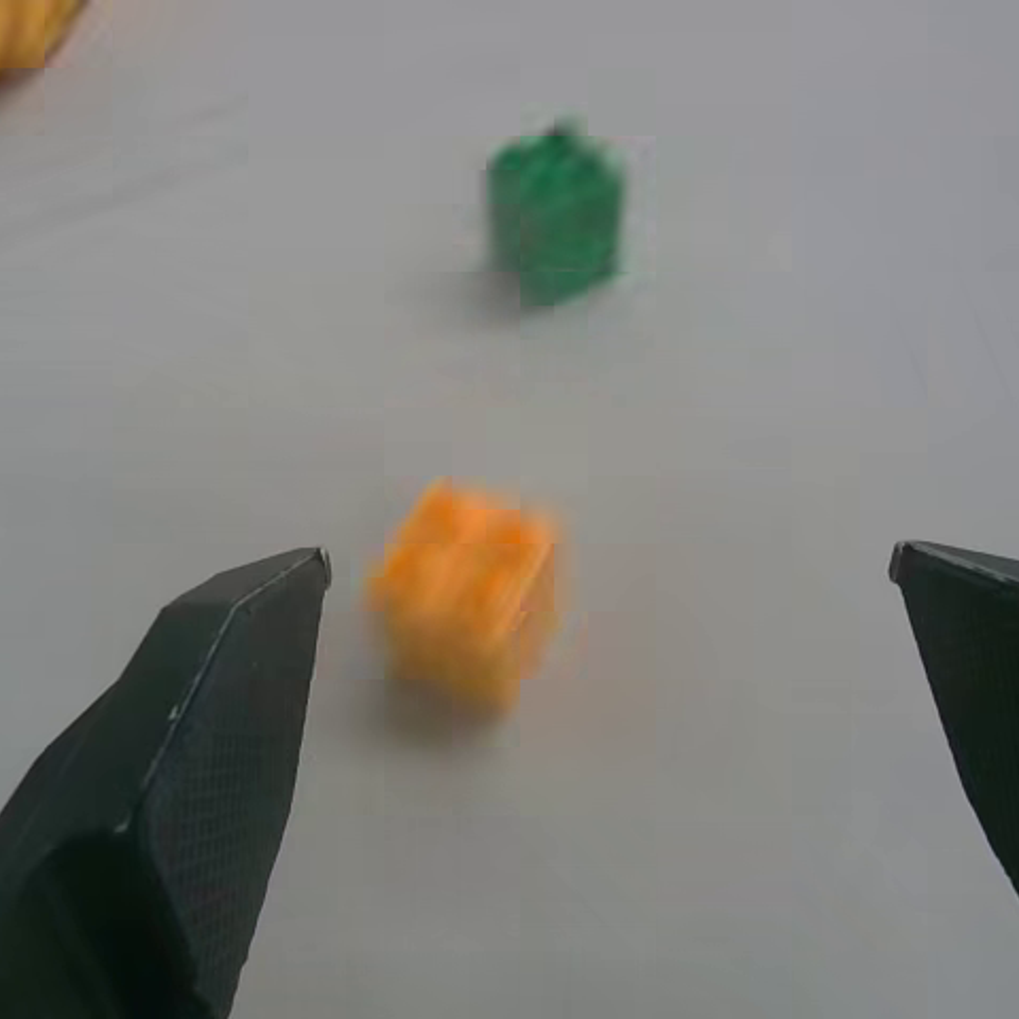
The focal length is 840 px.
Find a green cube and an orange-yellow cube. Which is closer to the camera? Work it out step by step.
Green cube: pixel (559, 215), depth ≈ 24.8 cm
Orange-yellow cube: pixel (463, 586), depth ≈ 17.2 cm
Depths: 17.2 < 24.8
Closer: orange-yellow cube
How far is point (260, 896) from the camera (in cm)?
7.4
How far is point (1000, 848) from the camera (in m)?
0.078
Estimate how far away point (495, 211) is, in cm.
26.7
